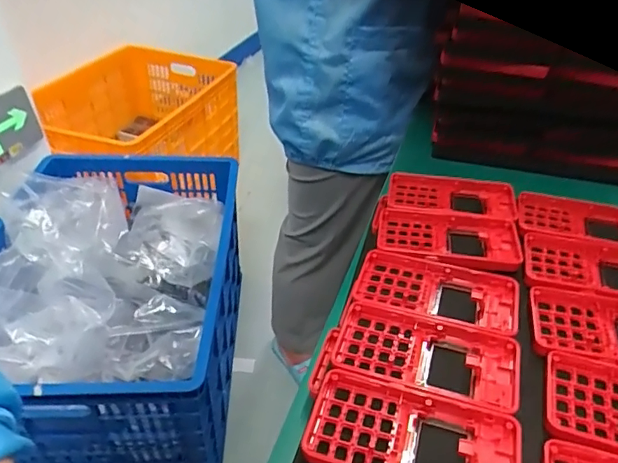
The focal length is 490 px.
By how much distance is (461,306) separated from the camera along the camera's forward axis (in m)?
0.392

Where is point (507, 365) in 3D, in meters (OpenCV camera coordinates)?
(0.139, 0.094, 0.344)

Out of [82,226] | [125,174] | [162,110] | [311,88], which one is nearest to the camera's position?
[311,88]

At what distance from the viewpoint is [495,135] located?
2.264 ft

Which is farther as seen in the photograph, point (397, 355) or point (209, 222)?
point (209, 222)

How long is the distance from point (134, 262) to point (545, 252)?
901 millimetres

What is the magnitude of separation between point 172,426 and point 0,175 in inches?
24.21

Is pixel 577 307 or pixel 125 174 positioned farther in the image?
pixel 125 174

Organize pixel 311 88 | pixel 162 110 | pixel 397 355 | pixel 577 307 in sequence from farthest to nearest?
pixel 162 110
pixel 311 88
pixel 577 307
pixel 397 355

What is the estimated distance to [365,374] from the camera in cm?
32.7

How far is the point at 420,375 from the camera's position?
13.31 inches

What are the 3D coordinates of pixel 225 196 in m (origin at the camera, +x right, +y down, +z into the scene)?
(-0.221, -0.092, 1.319)

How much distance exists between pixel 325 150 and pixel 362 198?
0.456 ft

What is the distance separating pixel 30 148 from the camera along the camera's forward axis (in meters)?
1.287

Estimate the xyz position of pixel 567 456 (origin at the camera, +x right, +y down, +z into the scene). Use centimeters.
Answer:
(15.3, 13.4, 29.1)

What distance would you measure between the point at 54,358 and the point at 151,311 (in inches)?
11.24

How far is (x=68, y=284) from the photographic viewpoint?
2.920 ft

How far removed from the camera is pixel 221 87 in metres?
1.827

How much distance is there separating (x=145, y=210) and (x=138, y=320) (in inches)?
11.35

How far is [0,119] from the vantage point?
1131 millimetres

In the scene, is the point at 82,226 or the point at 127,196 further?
the point at 127,196

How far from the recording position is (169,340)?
3.341 ft

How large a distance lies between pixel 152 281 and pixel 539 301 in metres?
0.931
